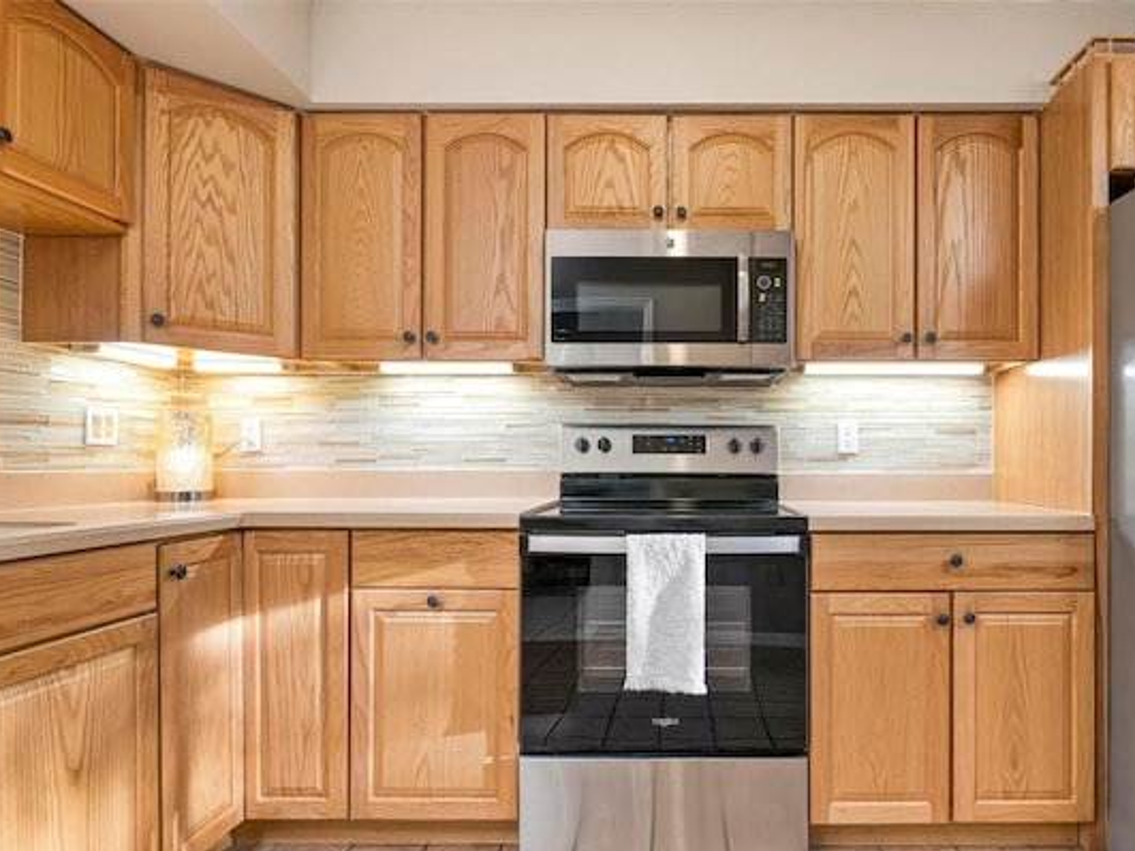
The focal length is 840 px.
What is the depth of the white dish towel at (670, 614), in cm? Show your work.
Opposite edges: (666, 533), (666, 693)
Real span ≈ 39.3 cm
Apparent span = 693 - 533 = 160 px
Depth = focal length * real span / apparent span = 840 * 39.3 / 160 = 206.3 cm
